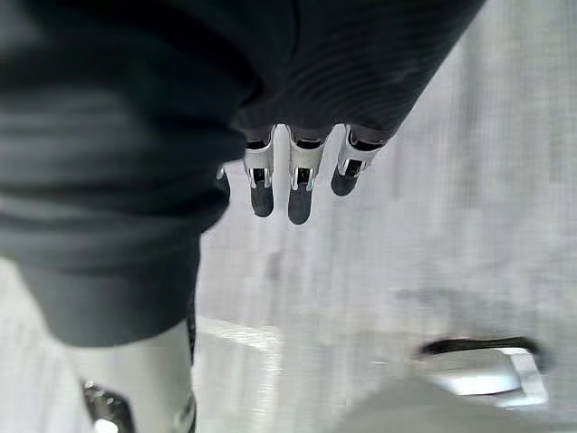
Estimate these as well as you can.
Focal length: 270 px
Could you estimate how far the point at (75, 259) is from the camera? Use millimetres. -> 45 millimetres from the camera.
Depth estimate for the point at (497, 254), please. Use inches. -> The point at (497, 254) sits about 19.3 inches away.
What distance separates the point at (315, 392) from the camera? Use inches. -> The camera is 22.3 inches from the point at (315, 392).
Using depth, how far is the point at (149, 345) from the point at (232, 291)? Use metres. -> They're about 0.653 metres apart.
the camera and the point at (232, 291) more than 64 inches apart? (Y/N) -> N.
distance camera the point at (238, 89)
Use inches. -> It's 2.1 inches away.
